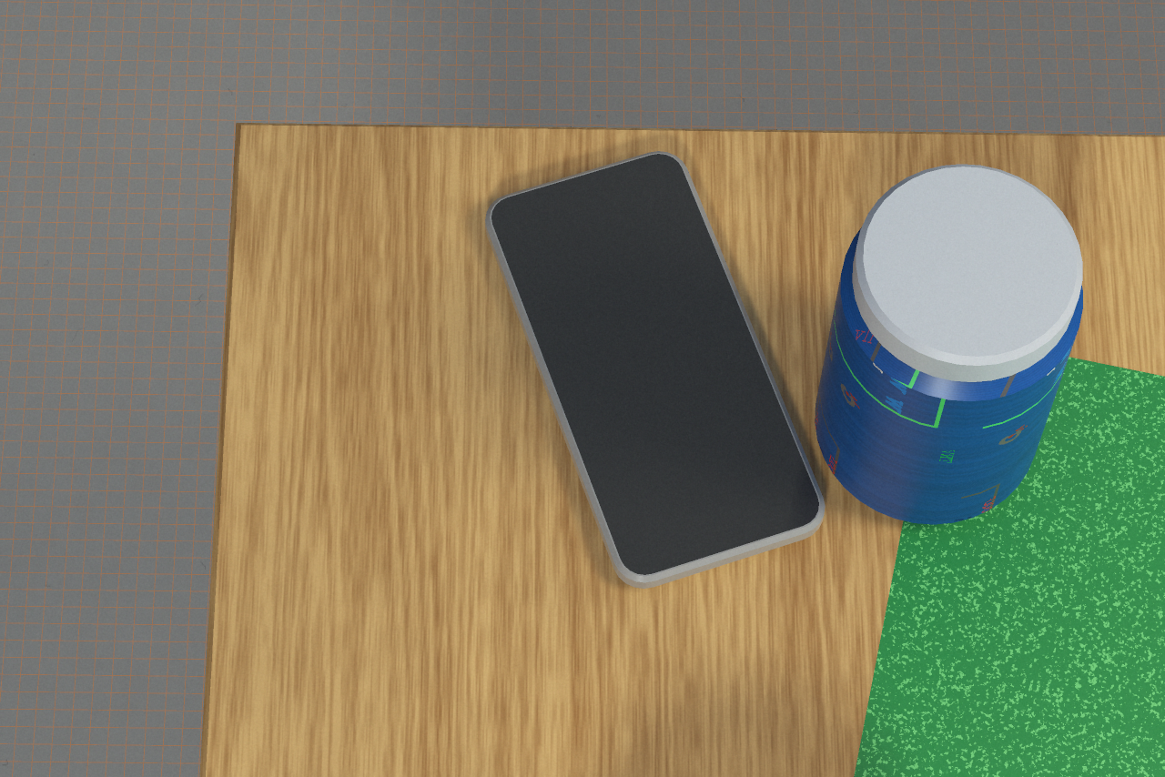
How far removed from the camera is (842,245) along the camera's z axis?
111.3 centimetres

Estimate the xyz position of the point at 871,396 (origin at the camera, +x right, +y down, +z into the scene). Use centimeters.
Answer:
(8.7, 0.2, 100.2)

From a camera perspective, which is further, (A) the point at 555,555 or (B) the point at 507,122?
(B) the point at 507,122

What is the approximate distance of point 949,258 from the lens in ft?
3.21

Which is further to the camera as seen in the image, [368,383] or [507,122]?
[507,122]

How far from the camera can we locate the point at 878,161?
3.697 ft

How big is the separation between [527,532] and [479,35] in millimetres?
891

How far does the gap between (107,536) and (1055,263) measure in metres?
0.90

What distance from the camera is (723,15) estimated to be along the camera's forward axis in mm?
1930

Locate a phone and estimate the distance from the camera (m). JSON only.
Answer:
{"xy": [653, 369], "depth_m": 1.082}

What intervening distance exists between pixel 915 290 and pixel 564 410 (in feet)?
0.49

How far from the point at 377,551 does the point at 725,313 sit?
0.14m

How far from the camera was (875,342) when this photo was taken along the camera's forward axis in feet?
3.23

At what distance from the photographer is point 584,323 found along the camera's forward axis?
1.09m

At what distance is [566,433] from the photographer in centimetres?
107.3

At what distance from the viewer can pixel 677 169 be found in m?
1.11

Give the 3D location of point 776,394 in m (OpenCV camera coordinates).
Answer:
(0.063, 0.002, 1.080)

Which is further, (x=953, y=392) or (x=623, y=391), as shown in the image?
(x=623, y=391)
